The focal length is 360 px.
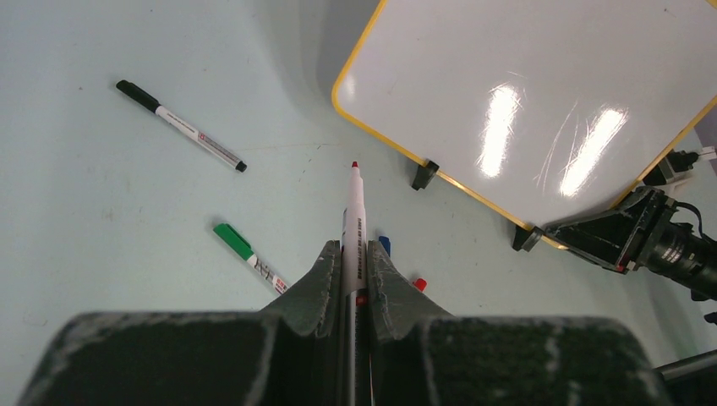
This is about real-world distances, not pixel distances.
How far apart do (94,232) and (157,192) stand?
59mm

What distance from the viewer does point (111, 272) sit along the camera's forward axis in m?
0.301

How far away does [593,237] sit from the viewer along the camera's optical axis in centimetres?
41.1

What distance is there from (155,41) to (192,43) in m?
0.036

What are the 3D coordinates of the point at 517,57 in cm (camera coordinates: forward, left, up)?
(36.8, -15.9, 14.8)

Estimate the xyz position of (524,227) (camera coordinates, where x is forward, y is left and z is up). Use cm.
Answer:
(43.3, -19.5, -2.8)

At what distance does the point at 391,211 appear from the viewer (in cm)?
40.9

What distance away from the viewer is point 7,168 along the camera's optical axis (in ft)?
0.983

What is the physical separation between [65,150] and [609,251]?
1.827 ft

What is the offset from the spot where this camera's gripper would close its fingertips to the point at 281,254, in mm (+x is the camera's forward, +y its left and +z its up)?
(204, 75, -30)

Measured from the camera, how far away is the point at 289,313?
0.244 feet

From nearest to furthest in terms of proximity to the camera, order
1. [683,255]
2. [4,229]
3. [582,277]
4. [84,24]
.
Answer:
[4,229]
[84,24]
[683,255]
[582,277]

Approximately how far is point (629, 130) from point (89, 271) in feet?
1.755

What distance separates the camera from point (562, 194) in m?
0.410

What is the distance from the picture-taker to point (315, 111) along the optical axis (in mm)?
416

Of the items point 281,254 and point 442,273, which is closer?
point 281,254

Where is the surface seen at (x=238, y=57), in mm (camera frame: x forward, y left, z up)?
(404, 137, 162)

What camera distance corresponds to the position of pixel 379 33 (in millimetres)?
358

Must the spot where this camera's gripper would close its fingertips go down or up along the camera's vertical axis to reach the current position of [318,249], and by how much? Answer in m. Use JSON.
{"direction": "down", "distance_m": 0.028}

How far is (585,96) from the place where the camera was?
0.376 m

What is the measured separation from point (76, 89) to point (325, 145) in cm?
24.1

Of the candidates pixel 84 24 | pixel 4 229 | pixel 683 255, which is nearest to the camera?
pixel 4 229

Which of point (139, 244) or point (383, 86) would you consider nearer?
point (139, 244)

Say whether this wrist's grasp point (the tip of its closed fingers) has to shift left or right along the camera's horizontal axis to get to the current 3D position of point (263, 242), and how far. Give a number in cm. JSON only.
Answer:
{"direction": "left", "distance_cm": 9.3}

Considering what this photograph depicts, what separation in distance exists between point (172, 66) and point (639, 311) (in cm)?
65.3

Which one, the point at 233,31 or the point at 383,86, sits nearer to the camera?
the point at 383,86

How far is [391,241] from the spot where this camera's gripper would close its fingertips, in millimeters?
250
